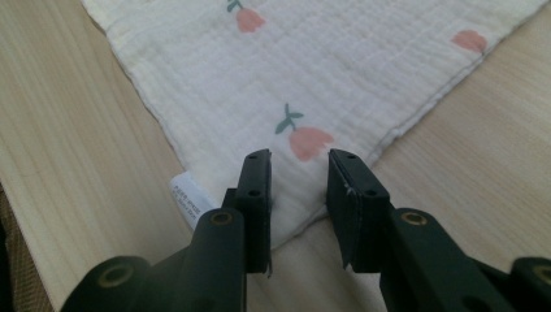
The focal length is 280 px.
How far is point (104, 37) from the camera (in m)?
0.15
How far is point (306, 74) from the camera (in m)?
0.14
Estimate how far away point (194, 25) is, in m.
0.15
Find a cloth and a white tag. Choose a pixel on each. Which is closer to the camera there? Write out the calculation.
Cloth: at (295, 77), depth ≈ 13.5 cm
White tag: at (194, 202), depth ≈ 11.3 cm
Compare the depths: 11.3 < 13.5
Answer: white tag
